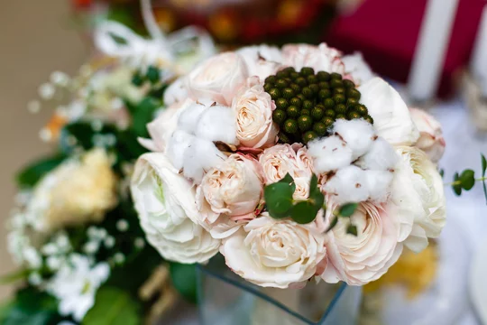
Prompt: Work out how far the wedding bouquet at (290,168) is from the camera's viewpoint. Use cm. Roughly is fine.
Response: 47 centimetres.

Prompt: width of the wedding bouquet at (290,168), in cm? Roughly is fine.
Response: 21 centimetres.

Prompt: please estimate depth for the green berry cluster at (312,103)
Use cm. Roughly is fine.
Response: 50 centimetres.

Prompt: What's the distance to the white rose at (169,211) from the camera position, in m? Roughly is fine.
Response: 0.50 metres.

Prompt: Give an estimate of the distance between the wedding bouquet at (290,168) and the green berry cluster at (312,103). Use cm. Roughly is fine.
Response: 6 centimetres.

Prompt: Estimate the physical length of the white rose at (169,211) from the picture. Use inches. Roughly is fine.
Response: 3 inches.

